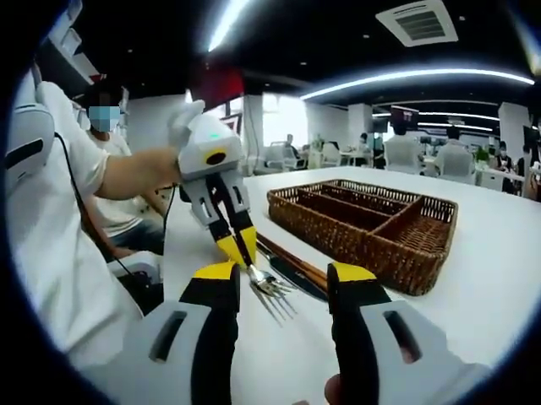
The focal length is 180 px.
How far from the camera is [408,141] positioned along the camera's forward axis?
159.1 centimetres

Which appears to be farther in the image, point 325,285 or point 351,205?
point 351,205

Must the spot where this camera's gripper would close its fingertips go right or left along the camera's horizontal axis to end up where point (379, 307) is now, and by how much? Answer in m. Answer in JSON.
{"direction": "right", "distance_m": 0.030}

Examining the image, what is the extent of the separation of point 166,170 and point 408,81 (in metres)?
4.709

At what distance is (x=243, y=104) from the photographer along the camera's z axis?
3752 millimetres

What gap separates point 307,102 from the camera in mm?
4601

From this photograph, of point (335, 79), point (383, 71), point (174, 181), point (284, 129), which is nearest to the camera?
point (174, 181)

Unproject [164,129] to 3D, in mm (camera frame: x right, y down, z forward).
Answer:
(-2510, -1320, 3128)

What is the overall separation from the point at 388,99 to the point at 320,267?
17.732 ft

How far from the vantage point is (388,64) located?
2.335 metres

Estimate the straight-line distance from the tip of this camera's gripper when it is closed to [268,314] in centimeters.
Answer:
6.5

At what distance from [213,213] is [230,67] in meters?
0.831

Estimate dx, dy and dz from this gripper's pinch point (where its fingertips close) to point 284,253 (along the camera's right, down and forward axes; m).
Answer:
(-0.006, 0.032, 0.109)

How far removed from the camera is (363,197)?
1.155ft

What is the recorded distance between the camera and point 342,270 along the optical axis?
9.0 cm

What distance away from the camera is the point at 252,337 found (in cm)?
11.0

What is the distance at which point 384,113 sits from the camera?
4.382 m

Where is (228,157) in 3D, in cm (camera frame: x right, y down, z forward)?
(-5.6, -3.6, 18.5)

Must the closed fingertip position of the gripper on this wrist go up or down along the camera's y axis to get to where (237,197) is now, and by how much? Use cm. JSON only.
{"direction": "up", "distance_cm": 4.6}

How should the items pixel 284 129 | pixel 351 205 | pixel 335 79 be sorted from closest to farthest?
pixel 351 205, pixel 335 79, pixel 284 129

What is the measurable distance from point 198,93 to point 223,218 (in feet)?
3.615

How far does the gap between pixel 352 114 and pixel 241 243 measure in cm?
574.2

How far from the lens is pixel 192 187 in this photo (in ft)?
0.645

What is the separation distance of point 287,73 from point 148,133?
10.827ft

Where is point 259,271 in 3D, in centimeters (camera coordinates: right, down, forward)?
(-2.5, 9.4, 19.2)

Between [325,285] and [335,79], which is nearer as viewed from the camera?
[325,285]

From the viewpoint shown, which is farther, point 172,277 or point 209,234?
point 209,234
